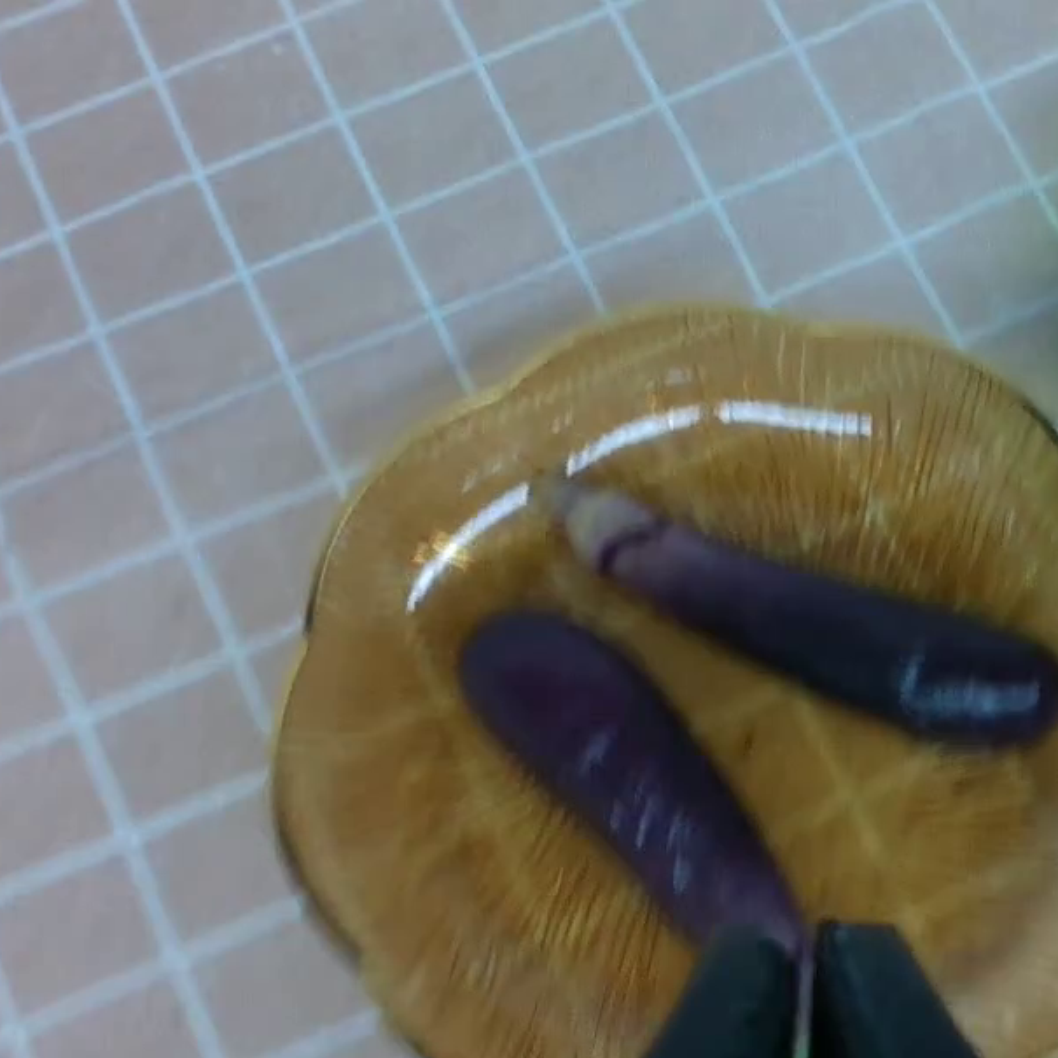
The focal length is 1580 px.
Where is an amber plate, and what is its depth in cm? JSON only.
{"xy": [822, 439], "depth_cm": 46.6}
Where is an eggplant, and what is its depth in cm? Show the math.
Position in the image: (908, 661)
Opposite edges: (782, 673), (817, 575)
Size in the image = sqrt((817 - 782)^2 + (673 - 575)^2) = 104 px
Real size: about 2.8 cm
Distance from the camera = focal length * real size / size in the image = 1580 * 2.8 / 104 = 42.5 cm
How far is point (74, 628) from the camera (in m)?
0.463
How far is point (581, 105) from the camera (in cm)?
52.1
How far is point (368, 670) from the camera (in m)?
0.443
